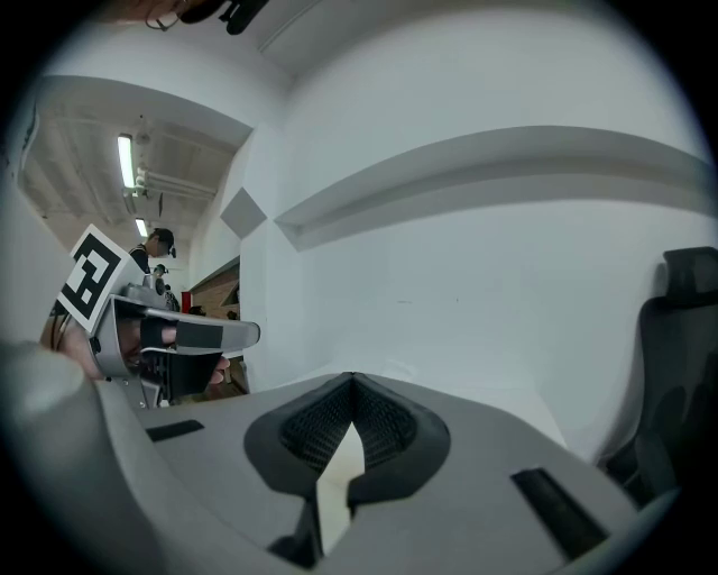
How far from the camera would you say the spot at pixel (452, 193) is?
48.3 centimetres
distance from camera to the spot at pixel (295, 336)?
85.6 centimetres
the depth at the spot at pixel (258, 154)?
70.1 centimetres
